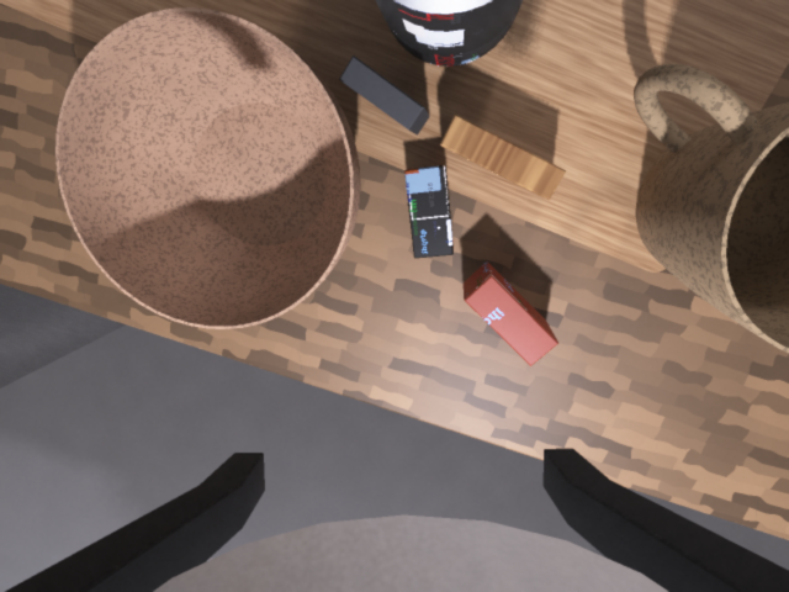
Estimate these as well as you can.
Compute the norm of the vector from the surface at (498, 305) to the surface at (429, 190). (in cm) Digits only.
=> 7.4
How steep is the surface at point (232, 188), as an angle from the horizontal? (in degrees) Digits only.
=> 0
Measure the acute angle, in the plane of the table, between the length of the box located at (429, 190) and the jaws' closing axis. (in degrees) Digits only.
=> 84
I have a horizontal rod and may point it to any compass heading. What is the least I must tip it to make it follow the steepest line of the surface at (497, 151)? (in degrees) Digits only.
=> 0
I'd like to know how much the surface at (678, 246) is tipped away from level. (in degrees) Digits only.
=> 87
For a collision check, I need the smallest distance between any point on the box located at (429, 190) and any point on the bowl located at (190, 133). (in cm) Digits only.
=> 2.8
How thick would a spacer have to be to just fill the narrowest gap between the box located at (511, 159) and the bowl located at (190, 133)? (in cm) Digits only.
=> 4.2
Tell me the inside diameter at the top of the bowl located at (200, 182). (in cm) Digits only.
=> 14.1
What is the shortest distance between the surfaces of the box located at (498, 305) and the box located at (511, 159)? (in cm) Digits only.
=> 4.7
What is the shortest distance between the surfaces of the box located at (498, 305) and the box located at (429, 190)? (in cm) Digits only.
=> 1.9
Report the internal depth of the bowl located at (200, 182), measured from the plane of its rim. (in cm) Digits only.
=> 7.2
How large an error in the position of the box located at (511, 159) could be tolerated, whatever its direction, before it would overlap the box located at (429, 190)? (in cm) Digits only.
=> 0.8
